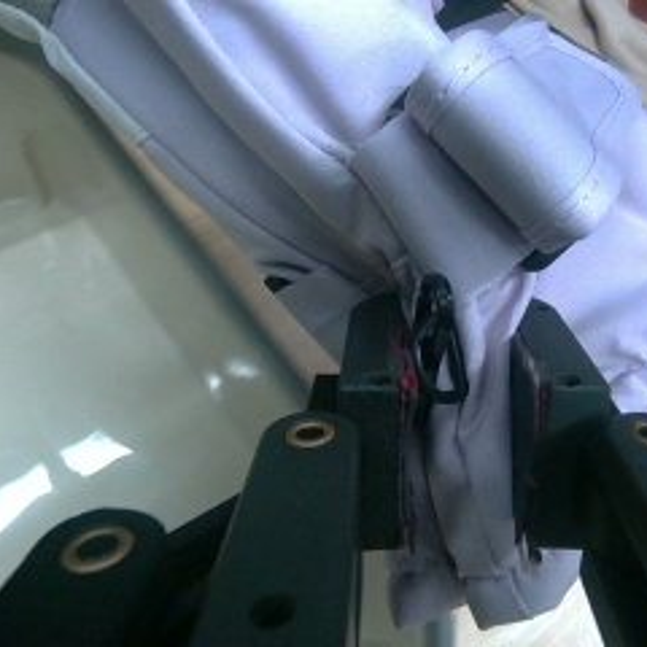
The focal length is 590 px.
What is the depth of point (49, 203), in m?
0.264
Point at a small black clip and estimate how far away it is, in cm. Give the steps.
Pixel: (435, 311)
Endpoints: (425, 279), (445, 401)
Span in pixels = √((445 − 425)² + (401 − 279)²) = 124 px
Real span ≈ 1.9 cm
Distance = focal length × real span ÷ span in pixels = 590 × 1.9 ÷ 124 = 9.0 cm
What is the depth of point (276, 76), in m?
0.092
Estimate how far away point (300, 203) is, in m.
0.100
